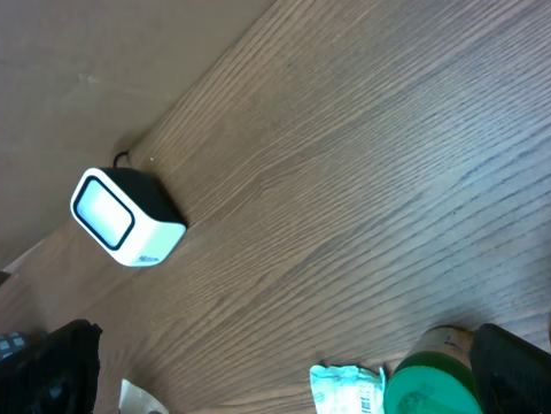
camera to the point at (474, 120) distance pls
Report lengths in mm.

289mm.

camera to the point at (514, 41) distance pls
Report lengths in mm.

270mm.

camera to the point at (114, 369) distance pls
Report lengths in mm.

609mm.

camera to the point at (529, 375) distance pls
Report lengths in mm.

71mm.

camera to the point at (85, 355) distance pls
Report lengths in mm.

91mm.

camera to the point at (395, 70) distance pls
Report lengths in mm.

324mm.

